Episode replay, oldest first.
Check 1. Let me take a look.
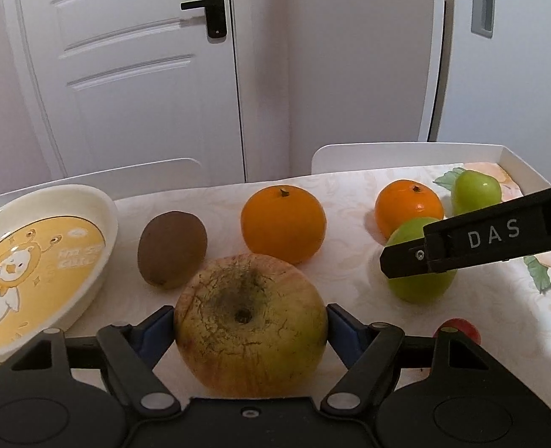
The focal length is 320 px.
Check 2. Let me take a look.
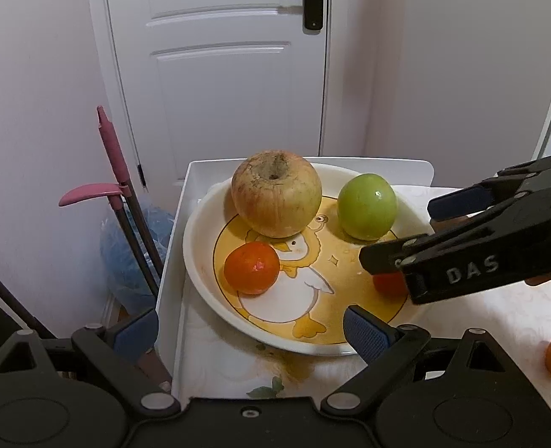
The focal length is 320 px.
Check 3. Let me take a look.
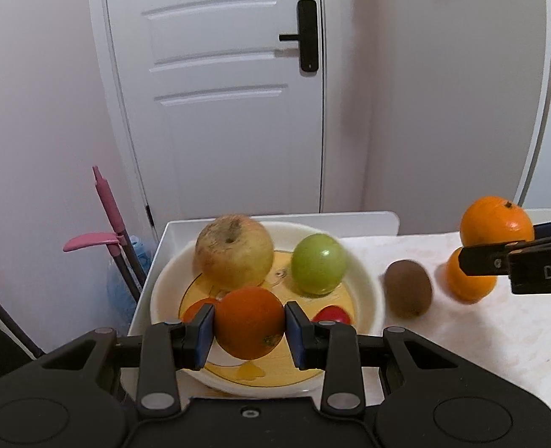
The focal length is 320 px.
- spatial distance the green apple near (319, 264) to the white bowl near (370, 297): 5.5 centimeters
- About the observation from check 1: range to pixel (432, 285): 17.8 centimeters
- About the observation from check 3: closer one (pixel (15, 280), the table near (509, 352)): the table near (509, 352)
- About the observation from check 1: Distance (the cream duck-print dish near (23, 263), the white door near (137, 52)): 98.0 centimeters
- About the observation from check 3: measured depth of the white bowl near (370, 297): 27.0 centimeters
